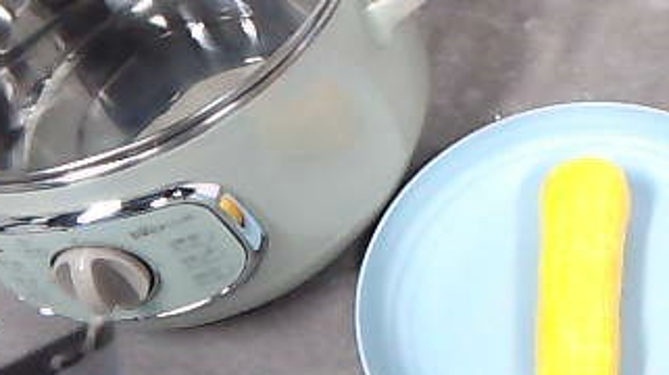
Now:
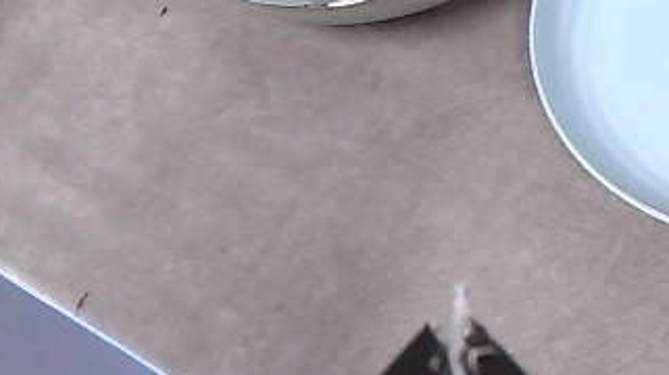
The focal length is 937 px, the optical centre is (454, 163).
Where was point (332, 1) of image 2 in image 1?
[162, 311]
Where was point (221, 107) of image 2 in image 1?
out of view
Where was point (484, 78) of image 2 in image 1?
[317, 368]
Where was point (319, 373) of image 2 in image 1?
out of view
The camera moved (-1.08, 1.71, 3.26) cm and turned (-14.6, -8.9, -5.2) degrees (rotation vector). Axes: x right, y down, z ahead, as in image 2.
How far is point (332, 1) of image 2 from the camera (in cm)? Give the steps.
Match in image 1: (162, 311)
Lens distortion: small
With the camera's turn undone = (162, 311) rotated by (14.6, 8.9, 5.2) degrees = (316, 50)
Parallax in y = 50 - 1 = 49 px
Pixels from centre = 50 - 163 = -113 px
Depth = (focal length * move down - pixels from centre * move ahead) / parallax = (937 * 1.71 - (-113) * 3.26) / 49 = (1602.27 - (-368.38)) / 49 = 1970.65 / 49 = 40.2 cm
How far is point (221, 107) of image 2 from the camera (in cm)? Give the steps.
Match in image 1: out of view, so can't triangulate
Depth by eye ≈ 45.9 cm
